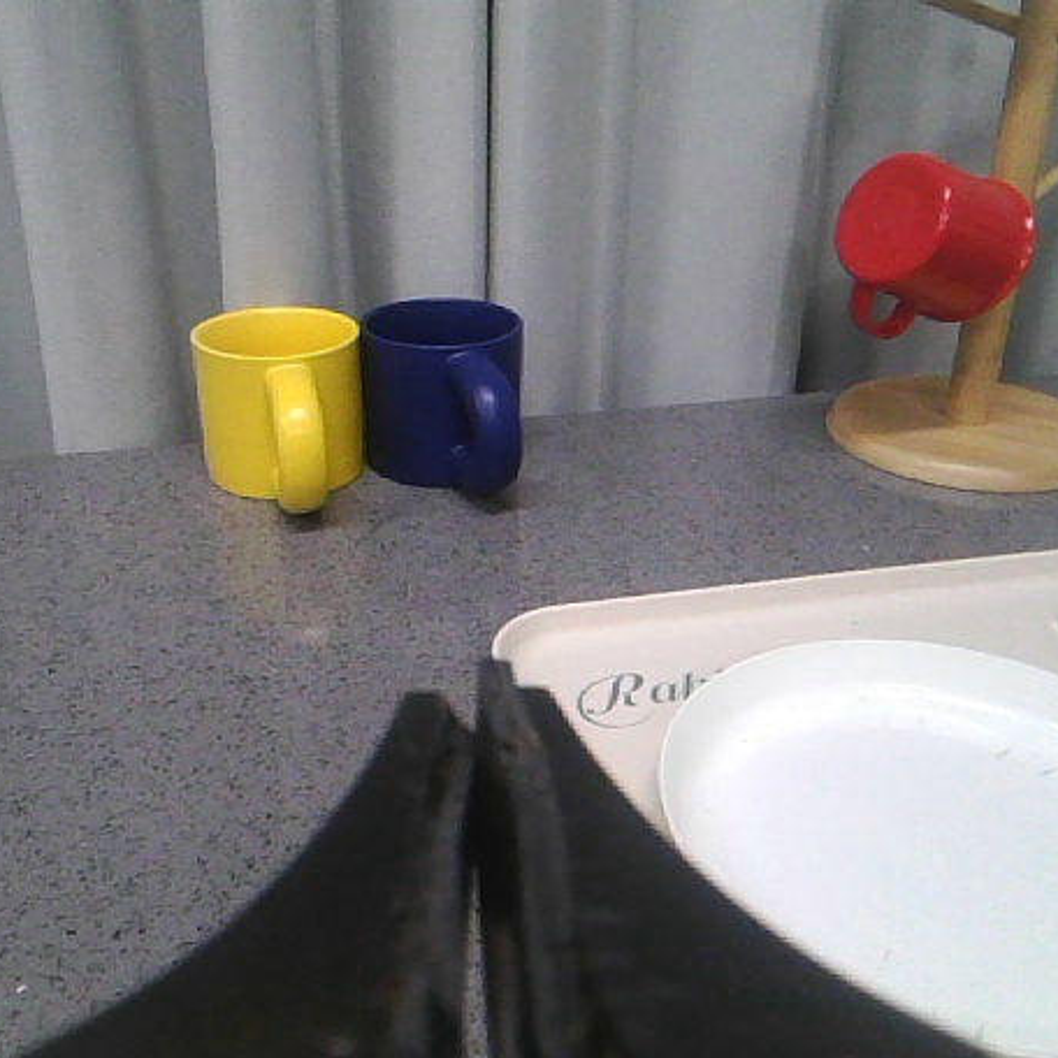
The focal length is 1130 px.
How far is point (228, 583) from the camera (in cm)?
52.8
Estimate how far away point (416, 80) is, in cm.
61.1
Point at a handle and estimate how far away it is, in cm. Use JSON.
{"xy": [291, 381], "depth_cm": 55.9}
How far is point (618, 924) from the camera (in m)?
0.073
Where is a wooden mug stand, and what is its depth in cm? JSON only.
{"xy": [966, 430], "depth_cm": 64.8}
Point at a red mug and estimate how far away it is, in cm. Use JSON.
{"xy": [929, 233], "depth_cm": 53.6}
